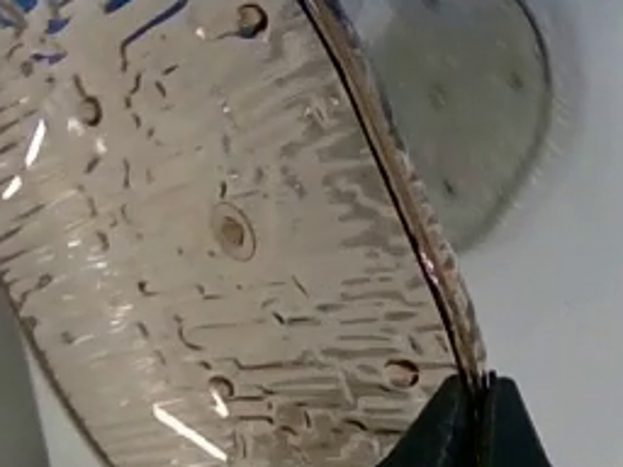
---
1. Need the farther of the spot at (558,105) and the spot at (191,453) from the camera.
It would be the spot at (558,105).
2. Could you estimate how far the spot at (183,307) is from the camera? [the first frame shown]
Somewhere near 20.1 cm.
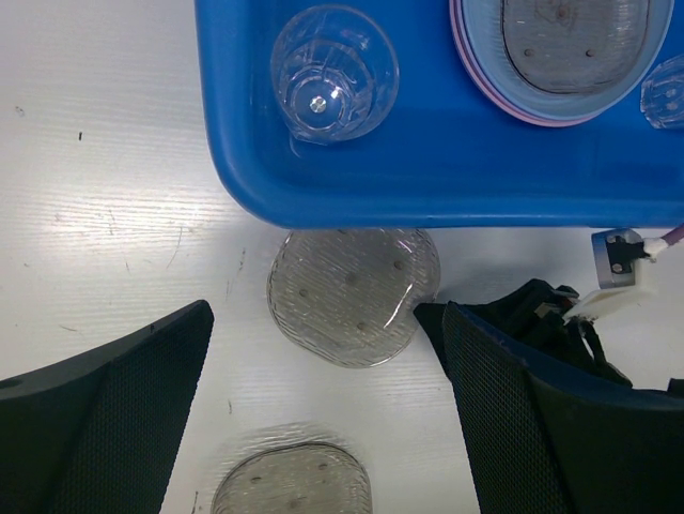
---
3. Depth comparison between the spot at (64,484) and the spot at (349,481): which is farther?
The spot at (349,481) sits farther back.
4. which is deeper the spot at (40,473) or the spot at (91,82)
The spot at (91,82), it's more distant.
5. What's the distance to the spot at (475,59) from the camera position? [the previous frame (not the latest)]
43.8 cm.
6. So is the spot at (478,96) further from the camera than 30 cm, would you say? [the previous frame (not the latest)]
Yes
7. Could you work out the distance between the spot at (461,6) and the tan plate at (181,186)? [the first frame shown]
Straight line: 28.2 cm.
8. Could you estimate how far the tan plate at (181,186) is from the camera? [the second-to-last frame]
The tan plate at (181,186) sits about 18.9 cm away.
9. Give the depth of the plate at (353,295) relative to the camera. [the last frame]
Somewhere near 38.0 cm.
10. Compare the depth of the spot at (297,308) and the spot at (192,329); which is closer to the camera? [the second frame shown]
The spot at (192,329), I think.
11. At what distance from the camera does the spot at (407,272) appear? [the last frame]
I'd say 38.9 cm.
